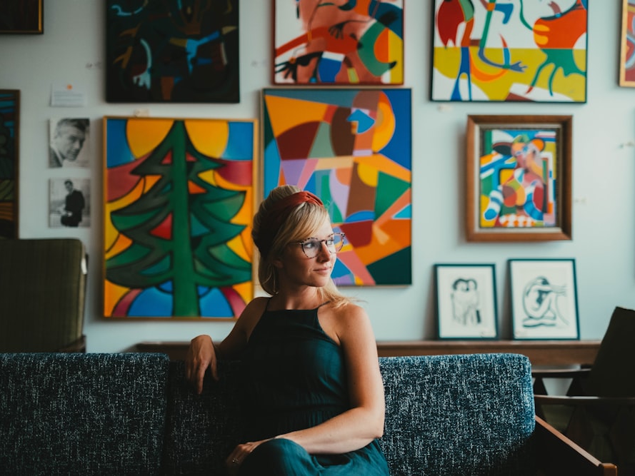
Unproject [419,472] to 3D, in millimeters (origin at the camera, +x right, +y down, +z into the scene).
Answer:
(311, 712, 1718)

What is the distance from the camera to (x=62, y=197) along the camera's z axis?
10.1 ft

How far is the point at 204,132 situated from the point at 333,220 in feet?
2.74

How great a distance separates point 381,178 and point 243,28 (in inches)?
42.9

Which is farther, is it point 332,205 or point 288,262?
point 332,205

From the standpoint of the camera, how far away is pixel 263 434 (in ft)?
5.26

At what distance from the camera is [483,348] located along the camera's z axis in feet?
9.59

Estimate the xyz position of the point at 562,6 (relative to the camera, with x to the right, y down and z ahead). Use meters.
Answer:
(1.31, -1.24, 3.01)

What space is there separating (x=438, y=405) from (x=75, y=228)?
2222mm

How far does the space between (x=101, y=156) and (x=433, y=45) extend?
1874 millimetres

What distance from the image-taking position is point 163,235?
10.0ft

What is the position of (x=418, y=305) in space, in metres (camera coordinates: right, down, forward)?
(0.56, 0.37, 3.09)

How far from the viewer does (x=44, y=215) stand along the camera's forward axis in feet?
10.2

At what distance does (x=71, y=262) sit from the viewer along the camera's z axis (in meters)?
2.86

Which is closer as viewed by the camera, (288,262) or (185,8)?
(288,262)

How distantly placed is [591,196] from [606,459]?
143cm

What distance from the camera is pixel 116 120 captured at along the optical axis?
9.99 ft

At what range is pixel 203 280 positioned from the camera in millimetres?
3055

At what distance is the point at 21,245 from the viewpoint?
114 inches

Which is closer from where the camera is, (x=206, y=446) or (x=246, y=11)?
(x=206, y=446)

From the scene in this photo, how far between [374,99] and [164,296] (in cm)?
154
